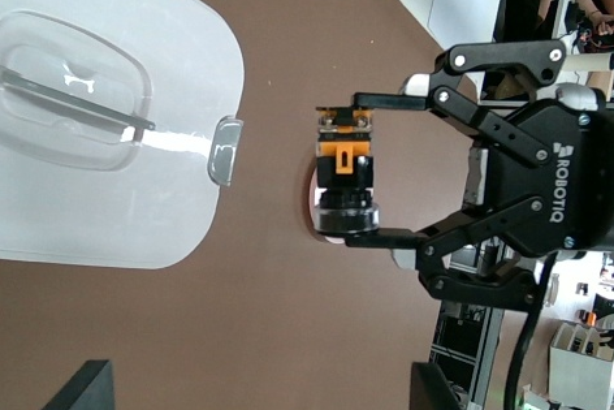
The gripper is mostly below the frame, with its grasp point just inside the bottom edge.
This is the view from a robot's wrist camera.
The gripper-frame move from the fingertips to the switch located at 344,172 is 0.03 m right, 0.07 m up and 0.08 m forward.
